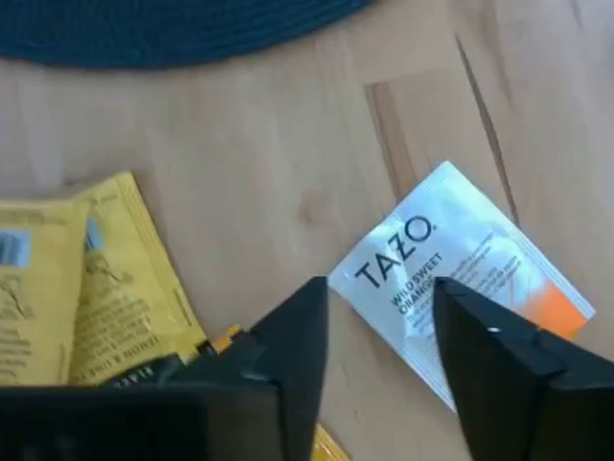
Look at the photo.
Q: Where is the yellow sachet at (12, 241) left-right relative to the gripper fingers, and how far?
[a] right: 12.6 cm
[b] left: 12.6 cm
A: [b]
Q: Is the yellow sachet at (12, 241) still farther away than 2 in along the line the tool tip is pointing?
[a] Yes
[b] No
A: [b]
